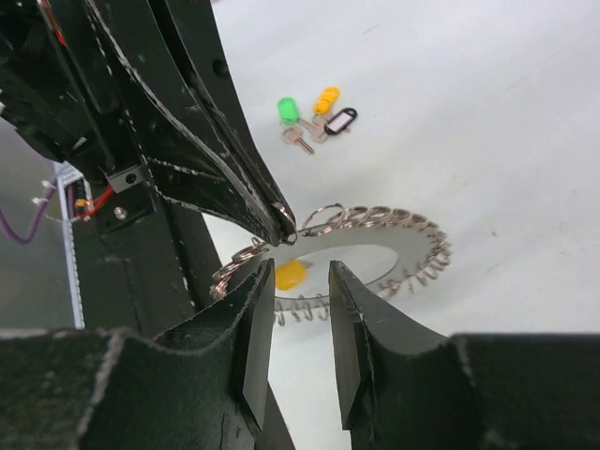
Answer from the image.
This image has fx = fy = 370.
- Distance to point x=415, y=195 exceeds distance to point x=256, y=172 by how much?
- by 0.213 meters
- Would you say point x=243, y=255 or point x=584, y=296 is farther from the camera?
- It would be point x=584, y=296.
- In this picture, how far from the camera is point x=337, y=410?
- About 0.306 meters from the camera.
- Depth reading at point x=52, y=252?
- Somewhere near 0.444 meters.
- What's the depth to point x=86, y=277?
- About 0.413 meters.
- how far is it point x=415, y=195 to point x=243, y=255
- The distance is about 0.247 meters.
